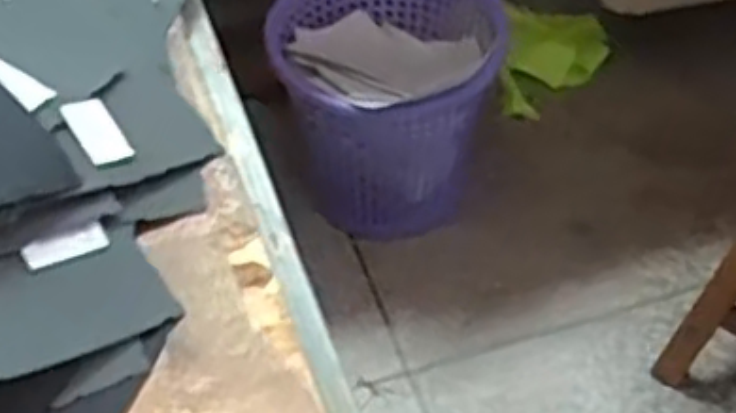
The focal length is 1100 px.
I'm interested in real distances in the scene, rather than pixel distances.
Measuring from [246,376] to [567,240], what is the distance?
3.676 ft

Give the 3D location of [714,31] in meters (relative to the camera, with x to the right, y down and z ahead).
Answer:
(0.511, -0.259, 1.638)

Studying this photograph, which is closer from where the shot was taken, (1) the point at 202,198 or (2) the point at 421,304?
(1) the point at 202,198

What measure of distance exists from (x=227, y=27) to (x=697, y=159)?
0.806 metres

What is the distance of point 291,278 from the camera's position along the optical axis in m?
0.484

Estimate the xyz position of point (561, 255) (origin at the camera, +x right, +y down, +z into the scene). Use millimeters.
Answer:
(263, 67, 1502)

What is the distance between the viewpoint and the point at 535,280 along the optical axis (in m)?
1.488

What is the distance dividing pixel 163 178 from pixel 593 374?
3.135 feet

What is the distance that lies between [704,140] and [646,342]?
0.408 meters

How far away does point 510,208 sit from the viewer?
1.527 metres

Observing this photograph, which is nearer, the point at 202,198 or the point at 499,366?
the point at 202,198

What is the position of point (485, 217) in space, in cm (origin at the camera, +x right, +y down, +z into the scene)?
(16.2, 1.6, 151.7)

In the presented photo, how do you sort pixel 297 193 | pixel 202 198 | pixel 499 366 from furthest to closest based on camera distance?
pixel 297 193 → pixel 499 366 → pixel 202 198

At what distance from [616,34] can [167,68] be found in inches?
50.17

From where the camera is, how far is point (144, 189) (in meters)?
0.494

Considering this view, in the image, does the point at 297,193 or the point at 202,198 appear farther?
the point at 297,193

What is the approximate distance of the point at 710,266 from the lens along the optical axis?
143.8 centimetres

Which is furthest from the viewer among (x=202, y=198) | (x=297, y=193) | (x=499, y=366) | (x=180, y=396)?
(x=297, y=193)

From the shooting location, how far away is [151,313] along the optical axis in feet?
1.492

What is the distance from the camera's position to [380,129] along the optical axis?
1282 millimetres

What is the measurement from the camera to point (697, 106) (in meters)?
1.691

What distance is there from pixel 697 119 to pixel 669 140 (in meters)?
0.066

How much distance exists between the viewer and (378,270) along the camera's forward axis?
1.481m
